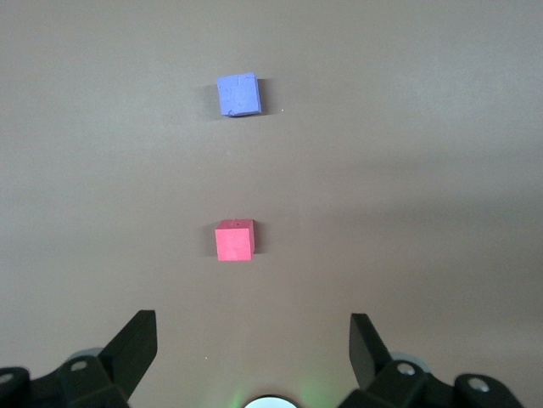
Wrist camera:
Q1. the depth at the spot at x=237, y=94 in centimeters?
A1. 52.3 centimetres, roughly.

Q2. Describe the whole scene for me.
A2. Two small cubes, one blue and one pink, sit apart on a plain greyish surface. The black fingers of an open gripper reach in from the bottom left and bottom right corners. Part of a pale, rounded object shows at the bottom edge between them.

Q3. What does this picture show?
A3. It shows a blue cube and a pink cube on a plain grey surface, with the black fingers of a gripper at the bottom of the view.

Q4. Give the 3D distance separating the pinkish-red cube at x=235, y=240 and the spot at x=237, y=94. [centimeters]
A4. It's about 24.2 centimetres.

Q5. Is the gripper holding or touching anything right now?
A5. No, the gripper is open and isn't holding or touching anything.

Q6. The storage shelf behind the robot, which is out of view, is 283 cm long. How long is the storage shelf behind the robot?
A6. The storage shelf is 283 cm long.

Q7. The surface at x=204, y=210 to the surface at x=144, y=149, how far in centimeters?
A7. Looks like 15.7 centimetres.

